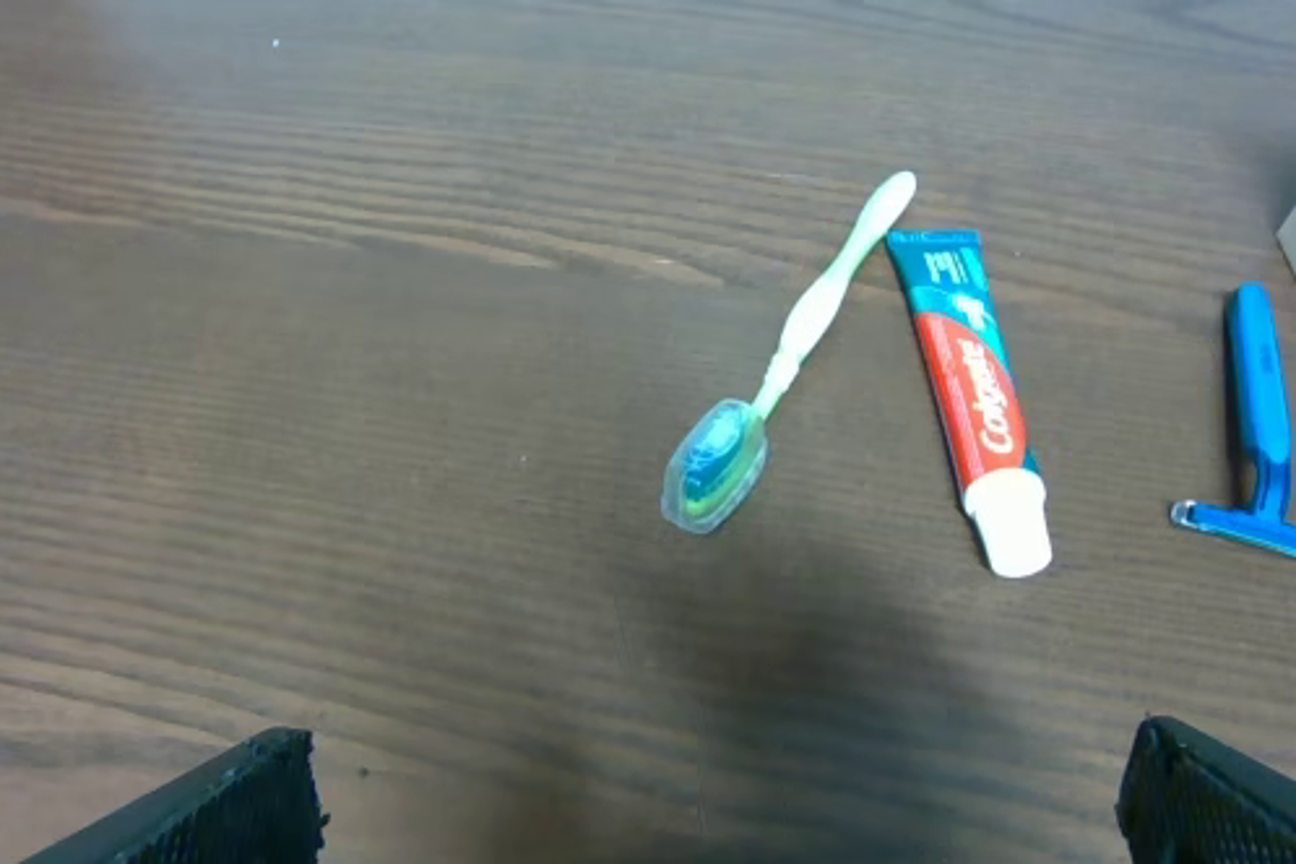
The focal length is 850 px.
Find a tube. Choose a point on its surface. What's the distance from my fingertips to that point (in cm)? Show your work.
Where the fingertips would meet: at (694, 769), depth ≈ 9.5 cm
Tube: at (938, 264), depth ≈ 29.3 cm
Ahead = object depth − fingertip depth = 29.3 − 9.5 = 19.8 cm
Right of the fingertips ≈ 8.2 cm
Down from the fingertips ≈ -10.5 cm
Straight-line distance = √(ahead² + right² + down²) = √(19.8² + 8.2² + (-10.5)²) = 23.9 cm
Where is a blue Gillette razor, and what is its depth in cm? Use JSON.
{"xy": [1255, 524], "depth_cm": 23.4}
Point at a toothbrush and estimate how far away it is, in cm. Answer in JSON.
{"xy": [716, 464], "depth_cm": 23.4}
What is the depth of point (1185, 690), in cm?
21.6
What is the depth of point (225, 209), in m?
0.33
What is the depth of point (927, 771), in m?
0.20
